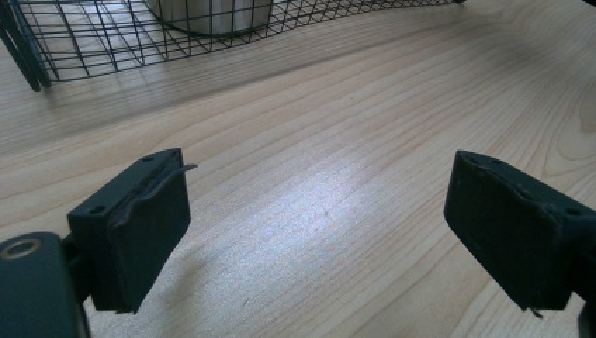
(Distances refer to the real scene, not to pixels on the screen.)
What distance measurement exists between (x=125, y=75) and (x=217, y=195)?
0.092 meters

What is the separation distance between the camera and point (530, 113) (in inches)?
8.39

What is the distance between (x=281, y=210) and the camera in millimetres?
133

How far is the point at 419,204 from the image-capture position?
0.485 ft

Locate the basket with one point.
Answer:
[85, 42]

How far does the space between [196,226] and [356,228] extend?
0.068 meters

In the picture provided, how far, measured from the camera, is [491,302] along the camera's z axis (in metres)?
0.125

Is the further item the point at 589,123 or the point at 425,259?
the point at 589,123

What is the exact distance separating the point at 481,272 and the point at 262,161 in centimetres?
11.0

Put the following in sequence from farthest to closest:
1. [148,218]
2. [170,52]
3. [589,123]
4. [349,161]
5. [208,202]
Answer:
1. [589,123]
2. [170,52]
3. [349,161]
4. [208,202]
5. [148,218]

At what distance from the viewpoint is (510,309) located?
12.4 cm

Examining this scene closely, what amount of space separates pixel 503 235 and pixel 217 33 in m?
0.189

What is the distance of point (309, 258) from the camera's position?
123 mm

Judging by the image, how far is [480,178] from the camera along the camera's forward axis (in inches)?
3.26

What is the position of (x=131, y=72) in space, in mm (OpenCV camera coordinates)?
(-91, -53, 167)

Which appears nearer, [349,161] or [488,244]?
[488,244]

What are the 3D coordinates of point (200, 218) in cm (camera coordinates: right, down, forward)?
(-3.9, 2.1, 12.4)

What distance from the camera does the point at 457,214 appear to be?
93 millimetres
